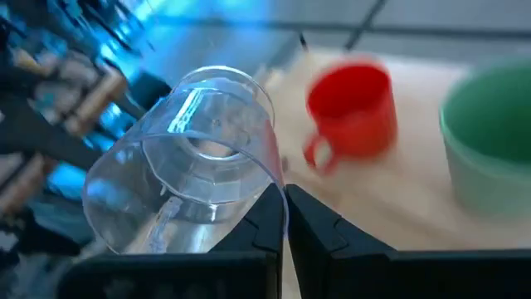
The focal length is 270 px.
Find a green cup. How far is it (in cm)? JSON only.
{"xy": [485, 109], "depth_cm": 20.8}
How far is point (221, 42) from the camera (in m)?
2.794
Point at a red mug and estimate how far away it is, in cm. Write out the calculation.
Position in the image: (349, 104)
Endpoints: (339, 66), (353, 158)
Size in the image = √((353 - 339)² + (158 - 66)²) = 93 px
Actual size ≈ 10.7 cm
Distance from the camera = focal length · actual size / size in the image = 270 · 10.7 / 93 = 31.1 cm
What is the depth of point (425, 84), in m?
0.339
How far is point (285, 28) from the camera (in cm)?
236.9
